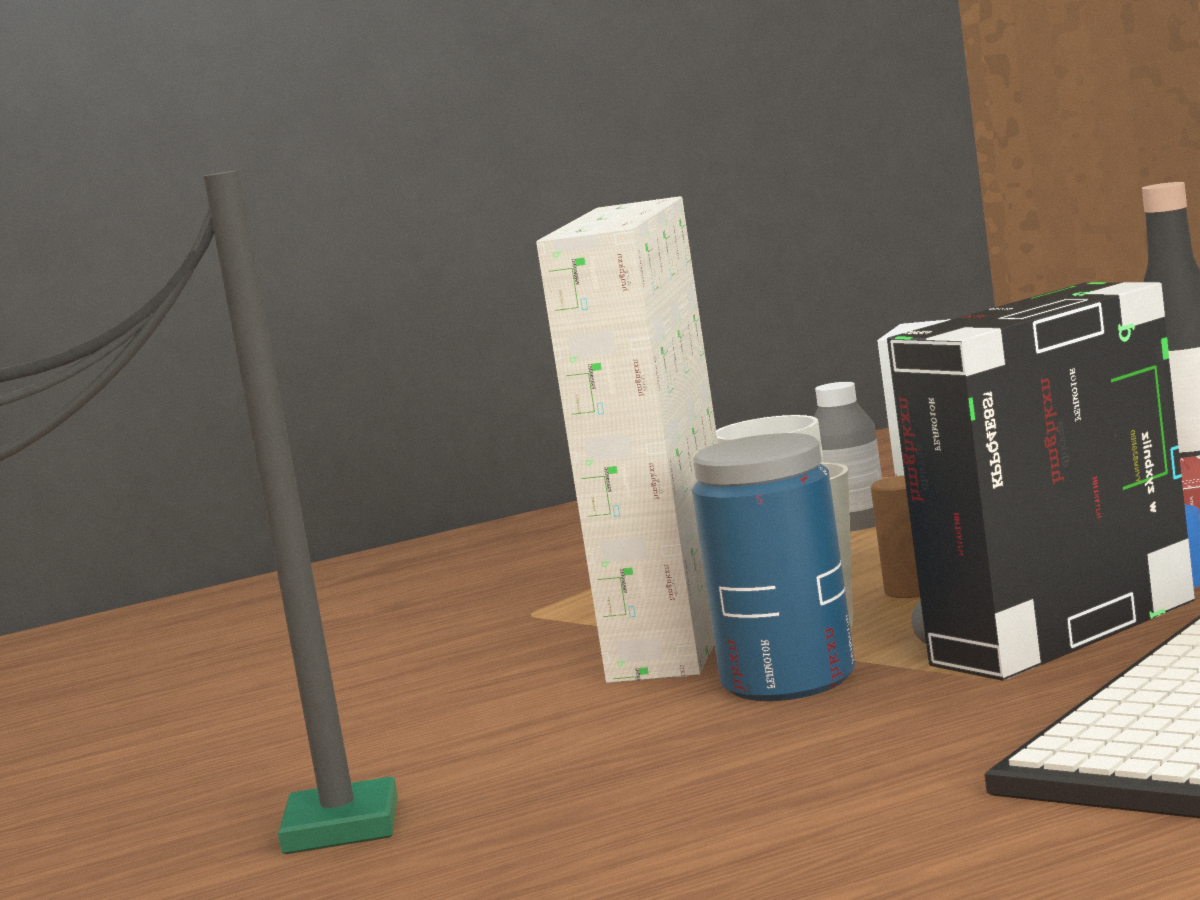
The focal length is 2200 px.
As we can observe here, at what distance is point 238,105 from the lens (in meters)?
1.81

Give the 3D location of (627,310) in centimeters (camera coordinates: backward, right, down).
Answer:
(-133.2, 1.7, -8.5)

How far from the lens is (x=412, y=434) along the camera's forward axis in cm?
189.7

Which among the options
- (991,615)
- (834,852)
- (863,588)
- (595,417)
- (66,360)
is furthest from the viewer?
(863,588)

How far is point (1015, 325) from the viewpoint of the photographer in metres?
1.26

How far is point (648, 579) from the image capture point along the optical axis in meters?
1.37

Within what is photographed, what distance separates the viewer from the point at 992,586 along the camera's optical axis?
4.133 feet

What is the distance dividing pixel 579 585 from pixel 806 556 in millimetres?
391

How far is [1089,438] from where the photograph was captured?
51.17 inches

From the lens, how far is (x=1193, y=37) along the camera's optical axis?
451.8 cm

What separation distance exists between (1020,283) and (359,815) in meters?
3.82

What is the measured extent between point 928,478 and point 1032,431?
0.215ft

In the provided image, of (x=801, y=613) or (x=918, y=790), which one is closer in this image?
(x=918, y=790)

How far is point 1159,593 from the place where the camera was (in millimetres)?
1345

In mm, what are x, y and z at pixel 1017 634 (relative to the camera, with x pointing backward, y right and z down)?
(-1274, 242, 107)

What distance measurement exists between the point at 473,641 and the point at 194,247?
480 millimetres

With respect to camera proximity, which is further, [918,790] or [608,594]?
[608,594]
